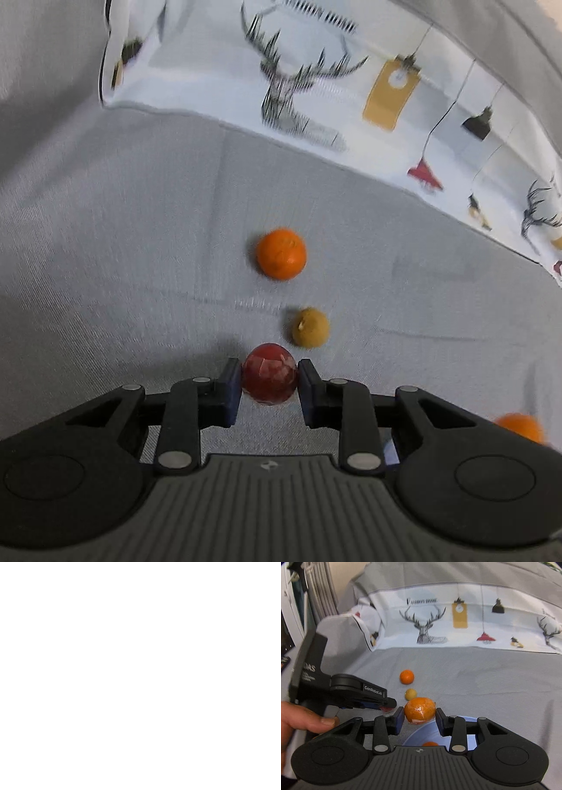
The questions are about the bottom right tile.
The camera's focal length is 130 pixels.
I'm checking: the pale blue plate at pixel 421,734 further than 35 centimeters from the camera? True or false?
false
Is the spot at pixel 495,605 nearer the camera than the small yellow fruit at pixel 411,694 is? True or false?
false
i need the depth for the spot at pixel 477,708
26.4 centimeters
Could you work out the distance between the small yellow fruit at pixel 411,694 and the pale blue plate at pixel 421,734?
10.2 centimeters
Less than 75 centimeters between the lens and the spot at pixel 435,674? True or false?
true
